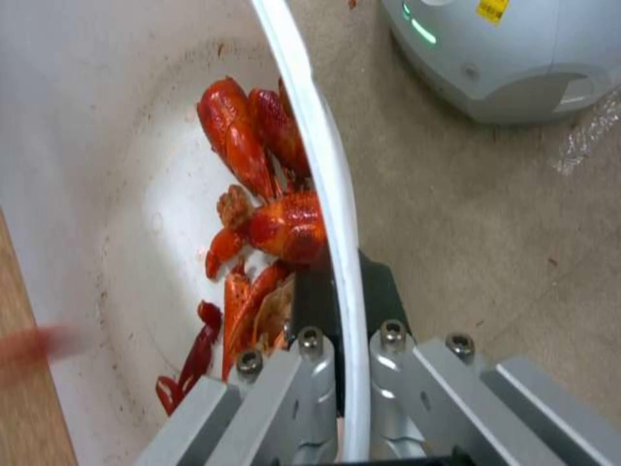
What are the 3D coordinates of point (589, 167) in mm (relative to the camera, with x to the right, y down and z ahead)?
(580, -102, 644)

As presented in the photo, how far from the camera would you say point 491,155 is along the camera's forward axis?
0.707 meters

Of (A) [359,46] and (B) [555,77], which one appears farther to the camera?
(A) [359,46]

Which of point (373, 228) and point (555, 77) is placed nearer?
point (555, 77)

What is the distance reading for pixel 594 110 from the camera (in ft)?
2.121

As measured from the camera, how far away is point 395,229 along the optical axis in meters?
0.774

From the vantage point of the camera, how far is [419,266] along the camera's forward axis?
29.57 inches

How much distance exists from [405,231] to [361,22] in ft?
1.408

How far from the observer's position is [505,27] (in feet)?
1.651

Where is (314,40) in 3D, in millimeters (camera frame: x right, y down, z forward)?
(12, -401, 869)

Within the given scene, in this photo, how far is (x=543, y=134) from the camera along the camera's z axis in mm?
675

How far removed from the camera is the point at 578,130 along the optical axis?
25.76 inches

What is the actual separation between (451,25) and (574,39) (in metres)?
0.179

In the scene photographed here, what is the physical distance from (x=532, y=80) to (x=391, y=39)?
36.3cm

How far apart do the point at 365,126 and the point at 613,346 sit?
2.040 feet

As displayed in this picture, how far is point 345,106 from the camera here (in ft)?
2.729

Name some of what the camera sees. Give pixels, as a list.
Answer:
- white container (323, 169)
